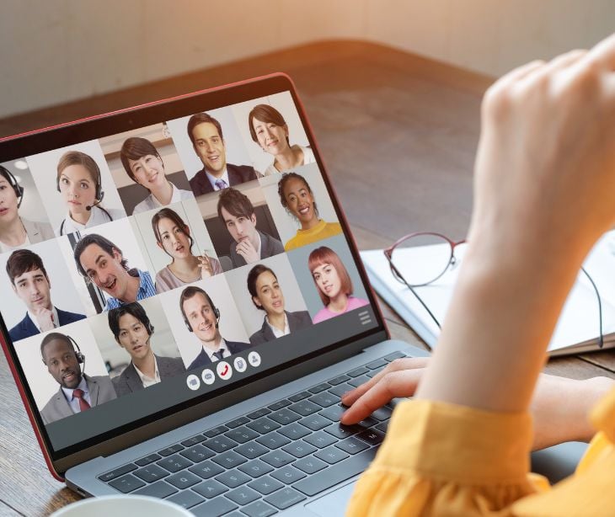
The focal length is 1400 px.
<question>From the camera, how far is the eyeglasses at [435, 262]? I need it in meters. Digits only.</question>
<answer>1.053</answer>
